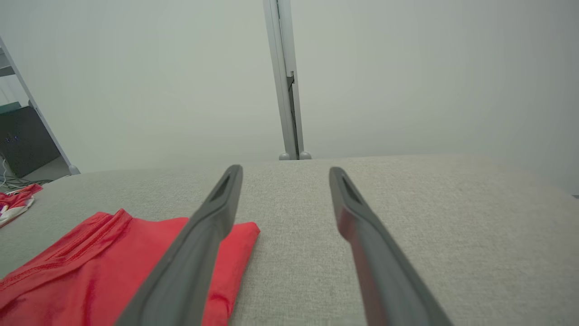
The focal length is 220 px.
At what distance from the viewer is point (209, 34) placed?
60.3cm

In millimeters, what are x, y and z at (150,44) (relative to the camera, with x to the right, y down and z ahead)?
(-401, -339, 640)

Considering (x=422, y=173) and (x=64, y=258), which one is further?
(x=422, y=173)

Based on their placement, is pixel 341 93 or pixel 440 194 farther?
pixel 341 93

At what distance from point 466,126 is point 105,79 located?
3.674 ft

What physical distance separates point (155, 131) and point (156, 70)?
21.5 cm

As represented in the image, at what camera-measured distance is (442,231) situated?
0.234 m

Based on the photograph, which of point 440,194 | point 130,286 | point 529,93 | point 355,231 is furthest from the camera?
point 529,93

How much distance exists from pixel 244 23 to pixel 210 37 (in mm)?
106

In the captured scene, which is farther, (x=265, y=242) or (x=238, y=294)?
(x=265, y=242)

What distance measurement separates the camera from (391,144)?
66.5cm

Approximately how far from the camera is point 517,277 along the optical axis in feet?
0.590

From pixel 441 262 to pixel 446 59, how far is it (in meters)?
0.545

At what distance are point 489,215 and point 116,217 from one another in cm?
43.7

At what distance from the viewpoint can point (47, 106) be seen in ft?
2.639

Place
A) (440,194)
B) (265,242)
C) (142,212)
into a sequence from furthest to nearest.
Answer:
(142,212) → (440,194) → (265,242)

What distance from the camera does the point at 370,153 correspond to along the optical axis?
2.267 feet

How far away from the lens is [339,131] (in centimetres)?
67.6

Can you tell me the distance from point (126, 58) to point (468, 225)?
90.6cm

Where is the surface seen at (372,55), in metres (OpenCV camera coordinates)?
(0.219, -0.267, 0.564)

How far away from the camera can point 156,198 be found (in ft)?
1.184

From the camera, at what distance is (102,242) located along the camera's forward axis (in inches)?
9.08

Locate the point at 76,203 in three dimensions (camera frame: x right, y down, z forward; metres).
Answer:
(-0.379, 0.081, 0.386)
